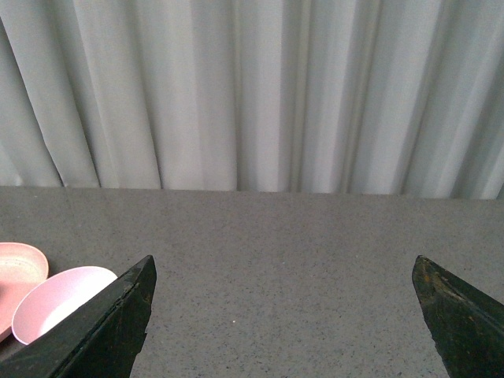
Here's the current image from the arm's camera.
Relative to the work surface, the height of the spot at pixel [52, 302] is 0.019 metres.
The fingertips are 0.288 metres off the work surface.
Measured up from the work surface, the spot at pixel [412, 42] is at 0.312 metres.
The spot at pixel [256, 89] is 0.224 metres above the work surface.
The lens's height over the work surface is 0.357 metres.
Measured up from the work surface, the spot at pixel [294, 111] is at 0.176 metres.
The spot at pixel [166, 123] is 0.156 metres above the work surface.
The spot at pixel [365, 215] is 0.000 metres above the work surface.
